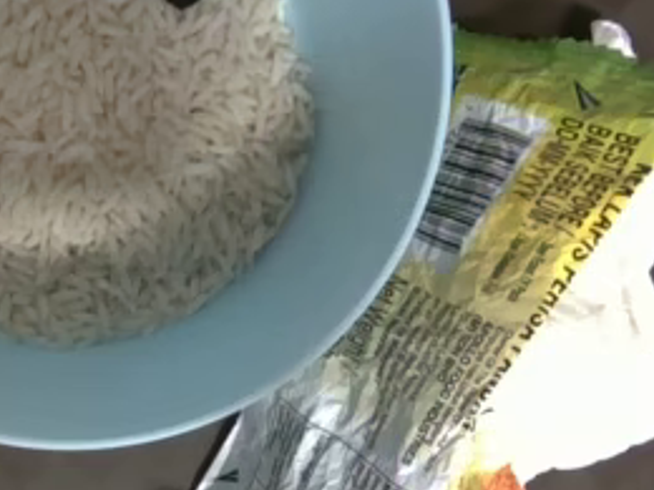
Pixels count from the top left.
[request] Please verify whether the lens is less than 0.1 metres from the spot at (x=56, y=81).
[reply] No.
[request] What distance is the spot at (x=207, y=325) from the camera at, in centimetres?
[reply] 16.0 centimetres or so.
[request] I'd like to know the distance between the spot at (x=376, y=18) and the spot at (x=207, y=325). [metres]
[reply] Roughly 0.064 metres.
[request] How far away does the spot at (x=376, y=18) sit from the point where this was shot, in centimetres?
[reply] I'd say 15.2 centimetres.
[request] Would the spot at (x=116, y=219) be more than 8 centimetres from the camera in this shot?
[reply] Yes.
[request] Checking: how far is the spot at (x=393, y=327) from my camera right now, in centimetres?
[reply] It's roughly 15.5 centimetres from the lens.
